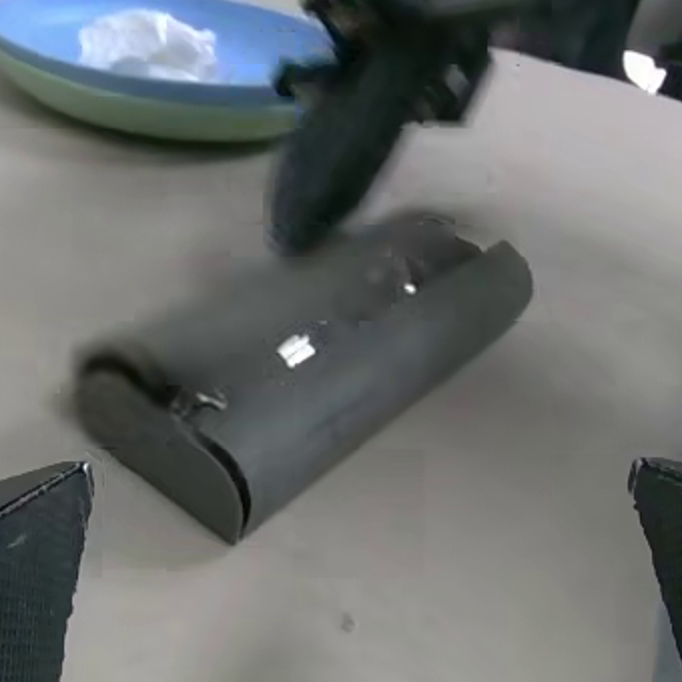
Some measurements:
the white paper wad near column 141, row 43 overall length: 6 centimeters
